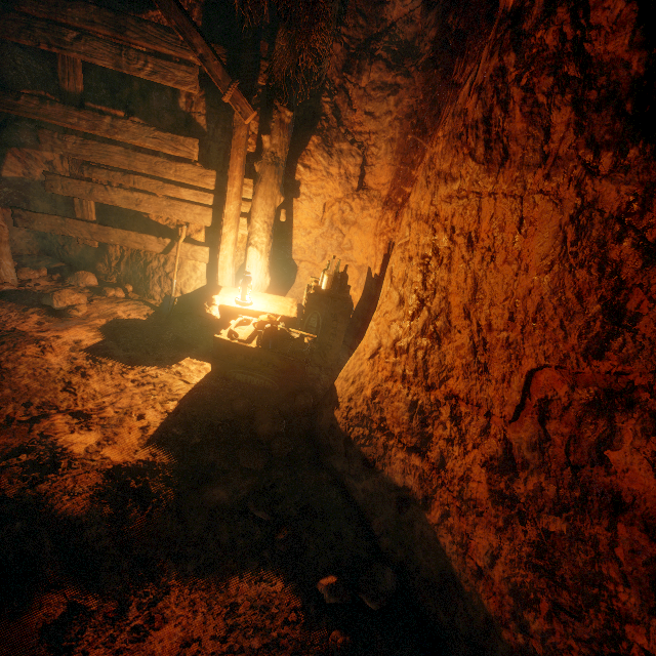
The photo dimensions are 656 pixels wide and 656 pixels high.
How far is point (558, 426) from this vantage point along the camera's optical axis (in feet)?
4.69

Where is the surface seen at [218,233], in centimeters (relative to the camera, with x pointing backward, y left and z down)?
(-471, 157, -136)

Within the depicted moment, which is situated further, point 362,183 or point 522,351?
point 362,183

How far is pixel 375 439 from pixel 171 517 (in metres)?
1.66

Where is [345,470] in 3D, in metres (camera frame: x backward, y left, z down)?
(-2.99, -0.16, 1.31)

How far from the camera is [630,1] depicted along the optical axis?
3.57 ft

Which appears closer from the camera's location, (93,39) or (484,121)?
(484,121)

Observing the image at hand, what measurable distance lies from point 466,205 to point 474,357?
3.09 feet

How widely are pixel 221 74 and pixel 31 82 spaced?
2610 mm

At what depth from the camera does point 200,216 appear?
449cm

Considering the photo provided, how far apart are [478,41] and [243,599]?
4.56 m

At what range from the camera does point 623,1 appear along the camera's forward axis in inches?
43.6

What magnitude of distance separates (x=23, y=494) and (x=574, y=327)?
11.0ft

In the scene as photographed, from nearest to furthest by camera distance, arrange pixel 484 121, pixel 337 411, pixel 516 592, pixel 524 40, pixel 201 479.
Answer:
pixel 524 40 < pixel 516 592 < pixel 484 121 < pixel 201 479 < pixel 337 411

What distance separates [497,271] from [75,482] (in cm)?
311

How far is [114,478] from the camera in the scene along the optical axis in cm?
245

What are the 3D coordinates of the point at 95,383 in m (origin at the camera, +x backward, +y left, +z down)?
(-3.30, 2.34, 0.56)

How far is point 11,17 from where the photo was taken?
340cm

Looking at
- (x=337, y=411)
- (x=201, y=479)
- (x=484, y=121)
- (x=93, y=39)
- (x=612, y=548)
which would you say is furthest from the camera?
(x=93, y=39)

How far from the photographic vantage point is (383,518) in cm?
262

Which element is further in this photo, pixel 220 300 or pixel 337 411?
pixel 220 300

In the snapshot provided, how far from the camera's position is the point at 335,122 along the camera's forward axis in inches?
176

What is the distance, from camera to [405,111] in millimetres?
4031
